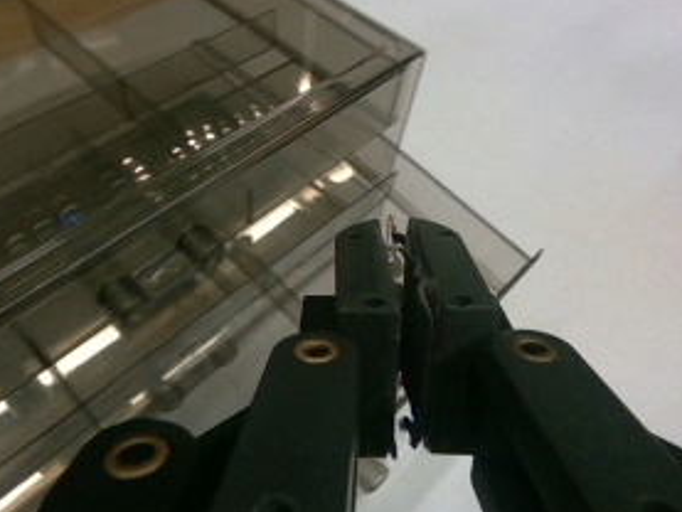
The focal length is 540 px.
For point (547, 104) versus point (60, 370), the deeper object is point (547, 104).
From the lens, point (557, 89) is about 36 centimeters away.
Looking at point (158, 1) and point (338, 385), the one further back is point (158, 1).
Between point (116, 436) and point (301, 99), the one that comes first in depth is point (116, 436).
Point (158, 1) and point (116, 436) are 23 centimeters apart.
